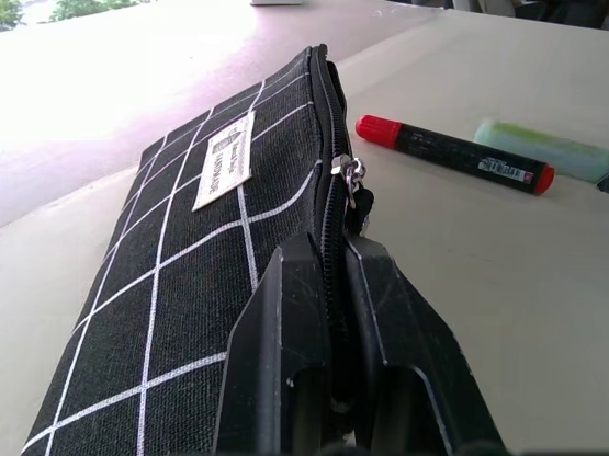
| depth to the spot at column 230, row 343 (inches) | 3 |
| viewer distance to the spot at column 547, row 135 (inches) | 11 |
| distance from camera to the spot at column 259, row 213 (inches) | 5 |
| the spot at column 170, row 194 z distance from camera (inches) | 7 |
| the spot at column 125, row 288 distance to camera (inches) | 6 |
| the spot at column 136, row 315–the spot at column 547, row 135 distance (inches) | 11 |
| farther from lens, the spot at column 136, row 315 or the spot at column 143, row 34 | spot at column 143, row 34 |
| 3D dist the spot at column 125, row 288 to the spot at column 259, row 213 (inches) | 2 |
